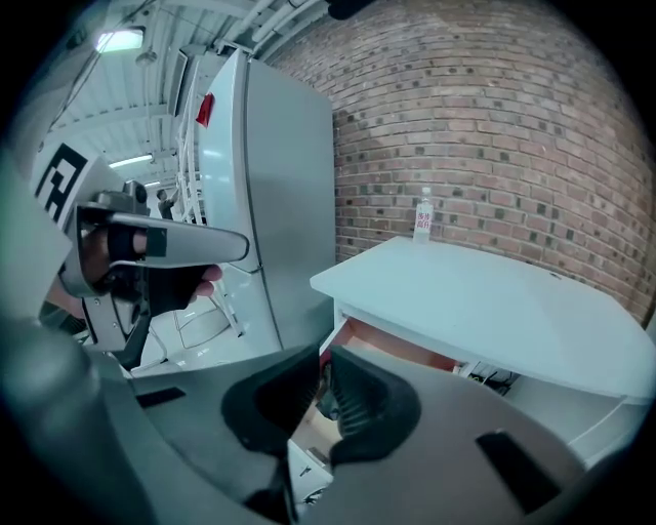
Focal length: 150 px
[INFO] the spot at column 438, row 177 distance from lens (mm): 513
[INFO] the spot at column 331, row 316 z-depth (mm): 1081
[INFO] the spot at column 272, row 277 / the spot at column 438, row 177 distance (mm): 810
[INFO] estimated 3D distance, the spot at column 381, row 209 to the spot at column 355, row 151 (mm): 347
